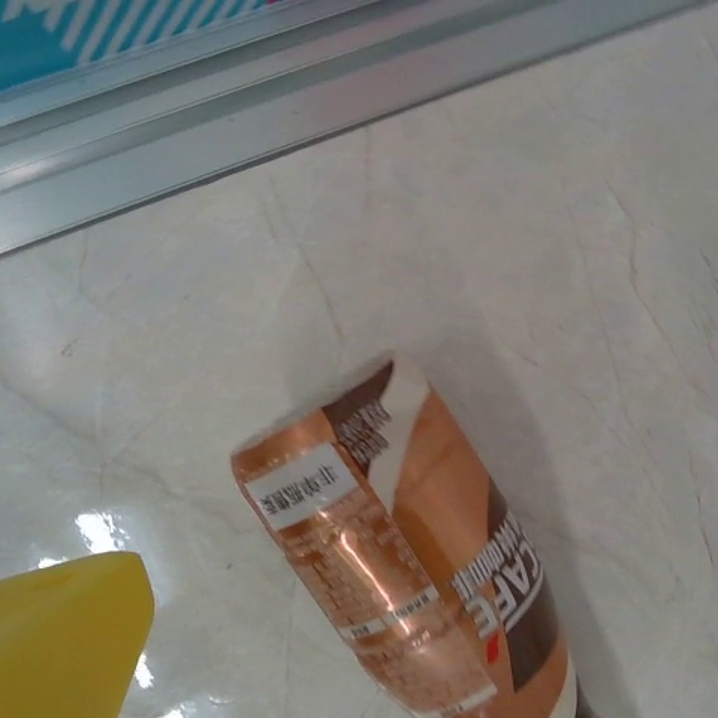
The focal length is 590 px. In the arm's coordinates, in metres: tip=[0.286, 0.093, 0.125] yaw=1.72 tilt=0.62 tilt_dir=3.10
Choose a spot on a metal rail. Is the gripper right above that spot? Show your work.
Metal rail: pixel (269, 105)
Spot straight below the gripper: (415, 538)
Offset right in the image ~ -0.051 m
Offset up in the image ~ 0.153 m
Image right, in the arm's axes = (cos(yaw), sin(yaw)) = (cos(1.72), sin(1.72)) = (-0.149, 0.989)
Image up, in the arm's axes = (-sin(yaw), cos(yaw)) = (-0.989, -0.149)
Move = offset right * image right + offset up * image up = -0.051 * (-0.149, 0.989) + 0.153 * (-0.989, -0.149) = (-0.144, -0.073) m
Target = tip + move = (0.286, 0.093) + (-0.144, -0.073) = (0.142, 0.020) m
Length of the move = sqrt((-0.144)**2 + (-0.073)**2) = 0.161 m
Lined up (within 0.02 m)? 0.161 >= 0.02, so no
